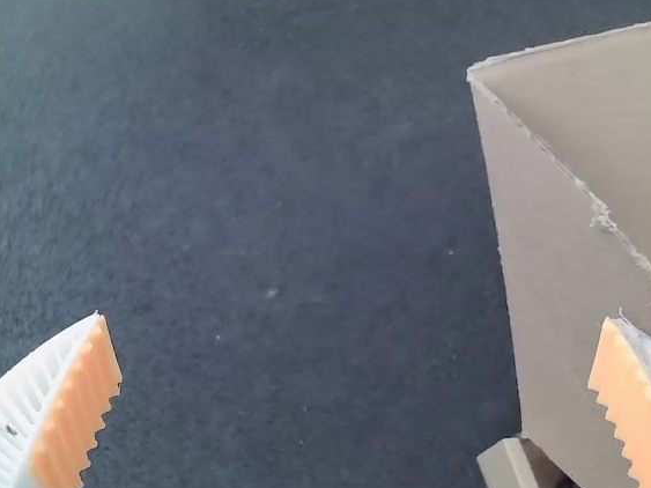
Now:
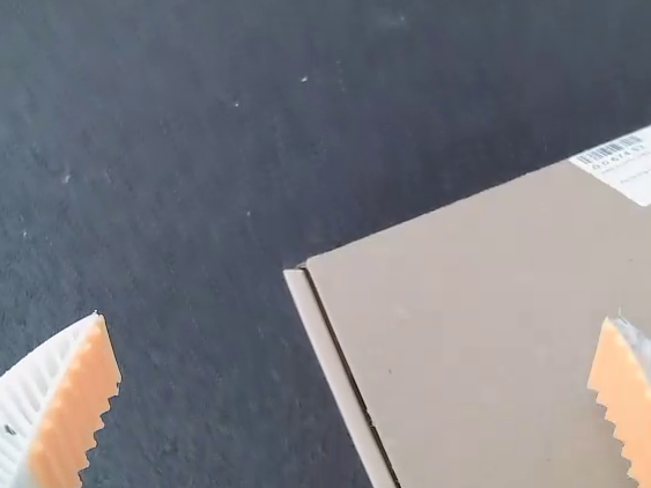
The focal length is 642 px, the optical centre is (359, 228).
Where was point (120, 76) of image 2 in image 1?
[338, 205]
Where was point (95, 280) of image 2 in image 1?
[293, 395]
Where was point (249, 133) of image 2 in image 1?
[463, 283]
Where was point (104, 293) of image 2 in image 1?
[302, 408]
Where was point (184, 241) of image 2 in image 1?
[391, 373]
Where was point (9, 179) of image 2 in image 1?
[207, 280]
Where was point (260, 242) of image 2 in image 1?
[464, 384]
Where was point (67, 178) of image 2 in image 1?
[274, 292]
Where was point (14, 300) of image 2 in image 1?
[197, 397]
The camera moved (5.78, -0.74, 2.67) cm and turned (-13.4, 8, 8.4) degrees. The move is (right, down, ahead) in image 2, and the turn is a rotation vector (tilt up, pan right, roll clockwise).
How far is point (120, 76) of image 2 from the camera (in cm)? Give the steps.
In image 1: (338, 205)
Lens distortion: too large to triangulate
Depth by eye: about 30.3 cm
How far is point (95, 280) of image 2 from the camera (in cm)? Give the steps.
In image 1: (293, 395)
Lens distortion: too large to triangulate
Depth by eye: about 28.0 cm
